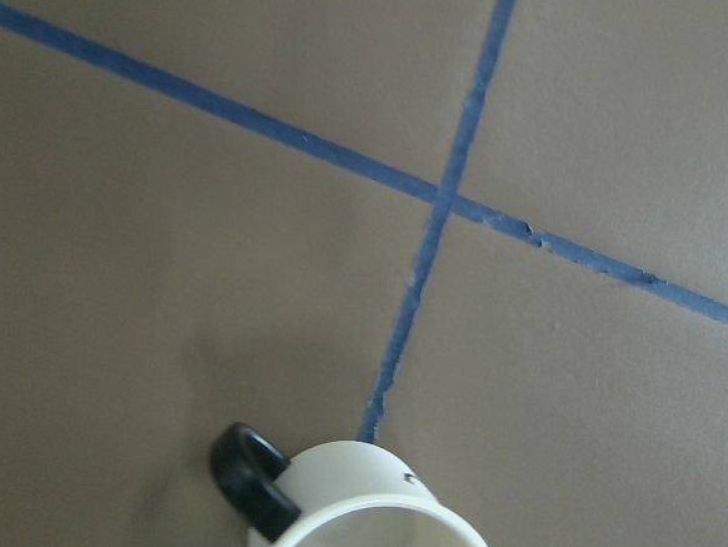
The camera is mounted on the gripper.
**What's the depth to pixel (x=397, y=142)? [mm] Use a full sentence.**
Pixel (x=397, y=142) lies at roughly 291 mm from the camera.

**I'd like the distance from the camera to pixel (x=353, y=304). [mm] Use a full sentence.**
Looking through the camera, pixel (x=353, y=304) is about 288 mm away.

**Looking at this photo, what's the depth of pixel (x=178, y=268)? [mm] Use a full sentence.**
Along the camera's viewing axis, pixel (x=178, y=268) is 274 mm out.

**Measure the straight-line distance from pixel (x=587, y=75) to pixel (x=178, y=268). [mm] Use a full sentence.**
The distance separating pixel (x=587, y=75) and pixel (x=178, y=268) is roughly 234 mm.

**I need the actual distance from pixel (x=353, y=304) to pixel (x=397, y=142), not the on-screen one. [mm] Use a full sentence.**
Measured in 3D, the distance from pixel (x=353, y=304) to pixel (x=397, y=142) is 85 mm.

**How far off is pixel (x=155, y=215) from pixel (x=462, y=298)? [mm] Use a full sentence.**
The distance of pixel (x=462, y=298) from pixel (x=155, y=215) is about 155 mm.

